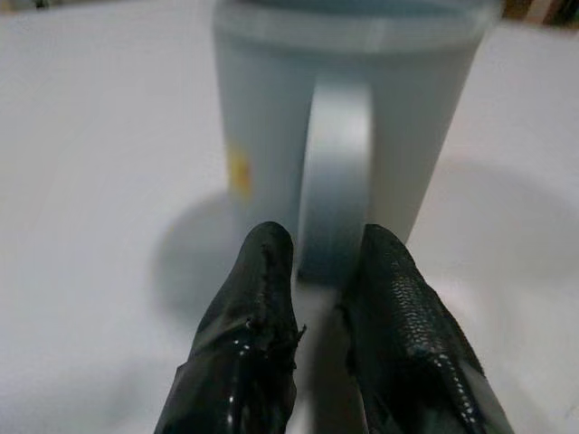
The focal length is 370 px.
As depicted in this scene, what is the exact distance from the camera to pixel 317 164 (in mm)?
69

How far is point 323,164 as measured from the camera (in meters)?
0.069

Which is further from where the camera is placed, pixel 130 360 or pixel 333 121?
pixel 130 360

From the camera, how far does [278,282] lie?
66mm

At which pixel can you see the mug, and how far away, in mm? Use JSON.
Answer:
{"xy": [349, 136], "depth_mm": 69}

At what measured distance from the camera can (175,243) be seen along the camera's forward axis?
15.8 centimetres

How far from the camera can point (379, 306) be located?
65 mm

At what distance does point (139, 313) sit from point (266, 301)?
86 millimetres

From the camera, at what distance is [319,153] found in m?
0.069

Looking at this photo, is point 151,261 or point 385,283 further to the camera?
point 151,261

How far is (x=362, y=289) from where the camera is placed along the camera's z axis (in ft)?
0.228

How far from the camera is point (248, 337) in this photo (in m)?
0.059

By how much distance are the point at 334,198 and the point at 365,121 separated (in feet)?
0.054

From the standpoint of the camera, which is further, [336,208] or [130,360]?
[130,360]

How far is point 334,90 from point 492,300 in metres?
0.110

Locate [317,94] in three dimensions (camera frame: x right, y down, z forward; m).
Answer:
(0.005, -0.024, 0.074)

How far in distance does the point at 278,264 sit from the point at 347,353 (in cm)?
3.0

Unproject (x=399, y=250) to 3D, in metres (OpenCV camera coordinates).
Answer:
(0.021, 0.007, 0.071)
